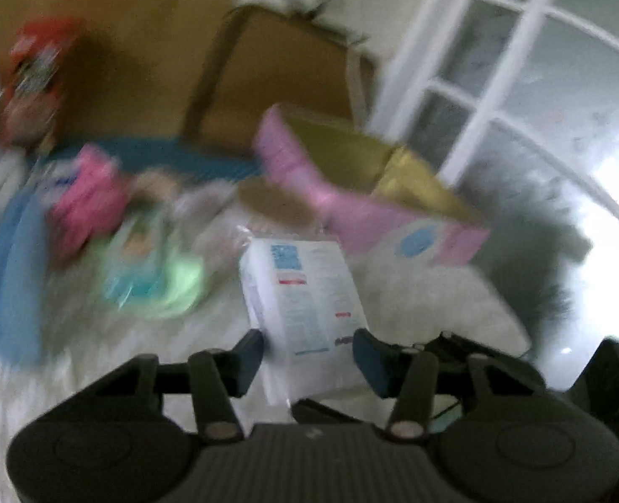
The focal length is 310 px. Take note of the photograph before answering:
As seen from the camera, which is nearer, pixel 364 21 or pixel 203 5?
pixel 203 5

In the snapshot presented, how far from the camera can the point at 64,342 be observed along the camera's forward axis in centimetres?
14.2

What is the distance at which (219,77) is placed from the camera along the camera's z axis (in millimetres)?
451

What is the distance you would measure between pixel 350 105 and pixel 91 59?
49.4 cm

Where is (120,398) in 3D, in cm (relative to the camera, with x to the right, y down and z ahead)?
(-4.8, 3.6, 6.2)

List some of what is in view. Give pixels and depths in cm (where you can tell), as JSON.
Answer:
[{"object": "white fluffy cover", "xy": [415, 298], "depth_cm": 30.4}, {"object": "open pink box", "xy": [348, 197], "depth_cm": 28.9}, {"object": "red pack", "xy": [32, 79]}, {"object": "glass door", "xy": [495, 79]}, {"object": "white plastic-wrapped package", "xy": [306, 286]}, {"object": "green packet", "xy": [155, 269]}]

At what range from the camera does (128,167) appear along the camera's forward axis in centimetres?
31.2

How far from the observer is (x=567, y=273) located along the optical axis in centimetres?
40.6

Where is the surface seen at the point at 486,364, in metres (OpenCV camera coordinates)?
(0.055, 0.035, 0.082)

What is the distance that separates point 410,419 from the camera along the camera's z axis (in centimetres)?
6.1

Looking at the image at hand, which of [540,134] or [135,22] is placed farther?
[540,134]

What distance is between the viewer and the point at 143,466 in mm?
42

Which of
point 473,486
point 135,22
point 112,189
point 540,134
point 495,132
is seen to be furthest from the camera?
point 495,132

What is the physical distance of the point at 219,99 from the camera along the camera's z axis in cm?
47.7

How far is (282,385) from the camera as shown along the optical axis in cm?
14.1

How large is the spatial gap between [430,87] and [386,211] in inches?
19.38

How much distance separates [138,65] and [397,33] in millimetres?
532

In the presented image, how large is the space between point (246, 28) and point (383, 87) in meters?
0.349
